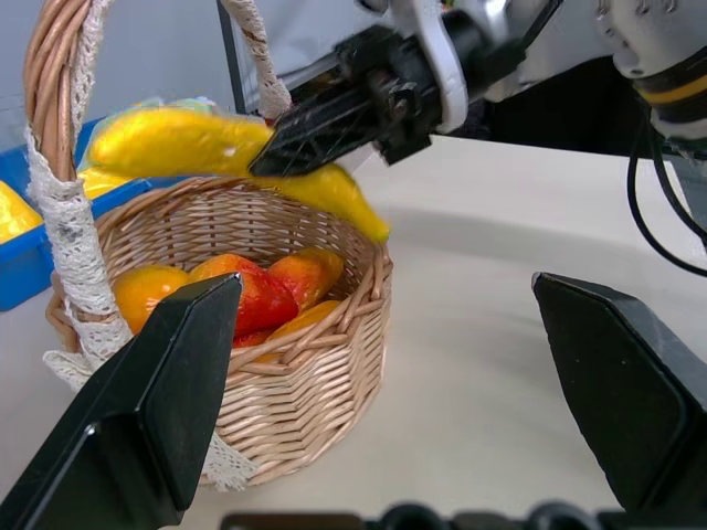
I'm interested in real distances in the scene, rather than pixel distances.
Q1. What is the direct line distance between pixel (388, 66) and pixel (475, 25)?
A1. 5.3 centimetres

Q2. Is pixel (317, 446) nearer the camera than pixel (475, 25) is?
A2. No

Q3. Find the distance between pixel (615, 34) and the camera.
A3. 21.3 centimetres

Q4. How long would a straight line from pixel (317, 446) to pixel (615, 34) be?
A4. 27.3 centimetres

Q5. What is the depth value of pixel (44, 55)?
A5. 13.5 centimetres

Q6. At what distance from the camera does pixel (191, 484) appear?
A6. 7.2 centimetres

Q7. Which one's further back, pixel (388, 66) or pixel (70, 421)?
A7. Pixel (388, 66)

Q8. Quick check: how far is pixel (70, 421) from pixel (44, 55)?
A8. 13.1 centimetres

